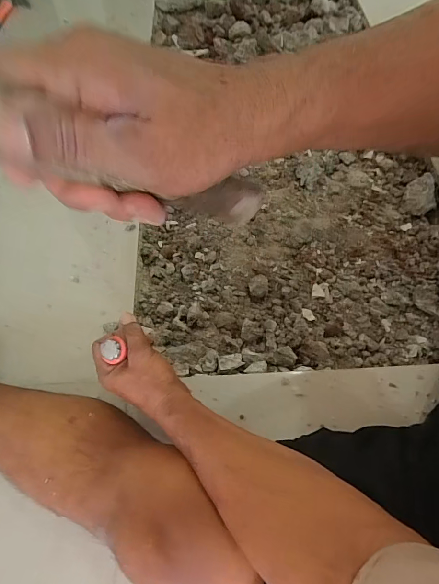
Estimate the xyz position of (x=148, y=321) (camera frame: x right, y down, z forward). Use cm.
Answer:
(-12.1, 5.2, 63.5)

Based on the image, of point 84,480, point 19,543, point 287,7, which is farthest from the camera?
point 287,7

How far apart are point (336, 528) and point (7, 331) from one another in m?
0.543

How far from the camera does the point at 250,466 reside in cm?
31.8

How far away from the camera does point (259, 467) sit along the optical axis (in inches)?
12.44

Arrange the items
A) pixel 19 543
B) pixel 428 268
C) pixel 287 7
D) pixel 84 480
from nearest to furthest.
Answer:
pixel 84 480 < pixel 19 543 < pixel 428 268 < pixel 287 7

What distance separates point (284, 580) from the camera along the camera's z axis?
0.252m

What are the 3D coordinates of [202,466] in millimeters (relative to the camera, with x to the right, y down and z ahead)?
(-16, 166, 343)

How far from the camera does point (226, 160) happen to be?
7.48 inches

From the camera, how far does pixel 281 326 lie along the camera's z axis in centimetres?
63.4

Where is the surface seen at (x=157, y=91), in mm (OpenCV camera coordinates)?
(-26, -83, 159)

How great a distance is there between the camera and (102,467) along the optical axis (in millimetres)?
388

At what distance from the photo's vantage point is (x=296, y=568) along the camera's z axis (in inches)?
9.81

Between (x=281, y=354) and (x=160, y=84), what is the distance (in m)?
0.494

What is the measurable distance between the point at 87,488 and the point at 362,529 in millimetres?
273

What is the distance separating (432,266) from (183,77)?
0.658m

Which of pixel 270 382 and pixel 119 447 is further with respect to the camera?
pixel 270 382

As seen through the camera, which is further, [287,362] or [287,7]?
[287,7]

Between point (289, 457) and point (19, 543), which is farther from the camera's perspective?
point (19, 543)

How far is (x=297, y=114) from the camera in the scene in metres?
0.196

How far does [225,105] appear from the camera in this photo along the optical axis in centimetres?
17.8

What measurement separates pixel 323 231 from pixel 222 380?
0.359m

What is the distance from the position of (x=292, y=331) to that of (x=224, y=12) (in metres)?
0.944
